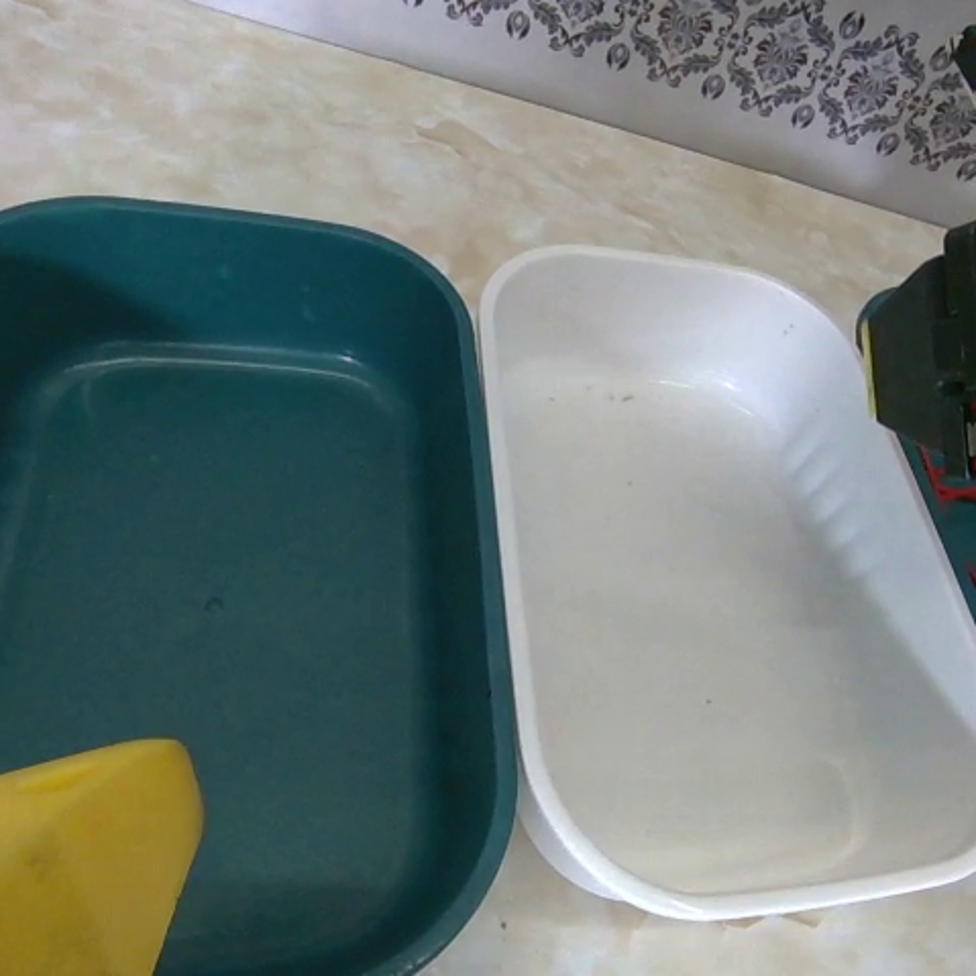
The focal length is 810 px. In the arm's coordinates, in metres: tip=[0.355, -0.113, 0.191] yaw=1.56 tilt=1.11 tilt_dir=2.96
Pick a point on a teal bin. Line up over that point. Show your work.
Teal bin: at (225, 547)
Where the gripper would land: (433, 920)
Gap right in the picture ~ -0.077 m
Gap up in the picture ~ 0.119 m
Picture right, in the arm's axes = (cos(yaw), sin(yaw)) = (cos(1.56), sin(1.56)) = (0.011, 1.000)
Picture up, in the arm's axes = (-sin(yaw), cos(yaw)) = (-1.000, 0.011)
Move = gap right * picture right + gap up * picture up = -0.077 * (0.011, 1.000) + 0.119 * (-1.000, 0.011) = (-0.120, -0.076) m
New position = tip + move = (0.355, -0.113) + (-0.120, -0.076) = (0.235, -0.189) m
Distance to move = sqrt((-0.120)**2 + (-0.076)**2) = 0.142 m
Lined up before moving (within 0.02 m)? 0.142 >= 0.02, so no
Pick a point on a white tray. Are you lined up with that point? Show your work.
White tray: at (763, 722)
Where the gripper would land: (433, 920)
Gap right in the picture ~ 0.124 m
Gap up in the picture ~ 0.081 m
Picture right, in the arm's axes = (cos(yaw), sin(yaw)) = (cos(1.56), sin(1.56)) = (0.011, 1.000)
Picture up, in the arm's axes = (-sin(yaw), cos(yaw)) = (-1.000, 0.011)
Move = gap right * picture right + gap up * picture up = 0.124 * (0.011, 1.000) + 0.081 * (-1.000, 0.011) = (-0.080, 0.125) m
New position = tip + move = (0.355, -0.113) + (-0.080, 0.125) = (0.275, 0.012) m
Distance to move = sqrt((-0.080)**2 + 0.125**2) = 0.148 m
Lined up (within 0.02 m)? 0.148 >= 0.02, so no
